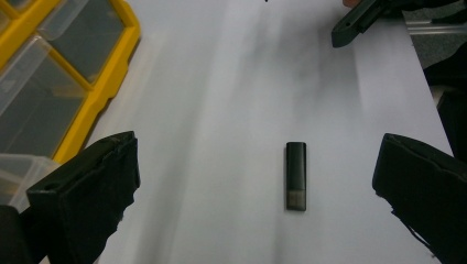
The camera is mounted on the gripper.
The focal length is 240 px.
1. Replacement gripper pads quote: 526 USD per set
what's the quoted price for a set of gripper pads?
526 USD
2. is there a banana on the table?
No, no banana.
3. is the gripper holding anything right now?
No, the jaws are open and there's nothing between them in their grip.
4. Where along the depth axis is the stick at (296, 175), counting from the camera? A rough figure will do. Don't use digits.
eight inches
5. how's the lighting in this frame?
Dim, with soft shadows.
